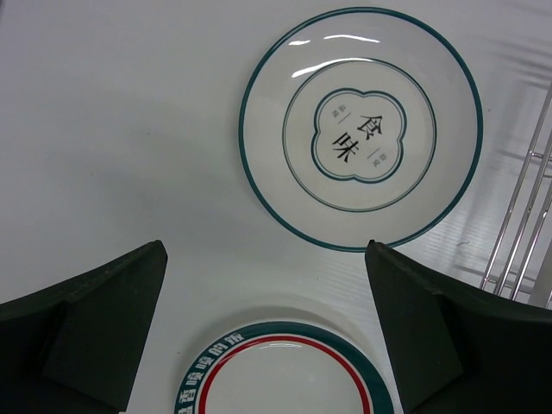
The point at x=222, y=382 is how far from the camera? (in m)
0.312m
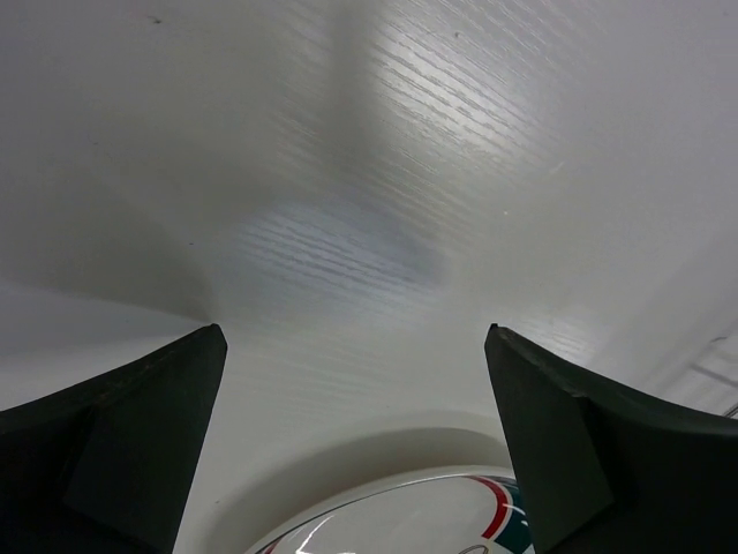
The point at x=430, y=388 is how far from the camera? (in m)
0.207m
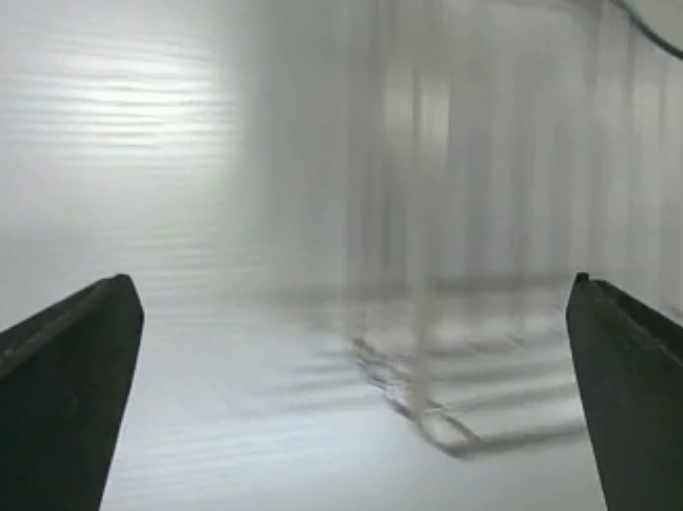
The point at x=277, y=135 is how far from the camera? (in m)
0.397m
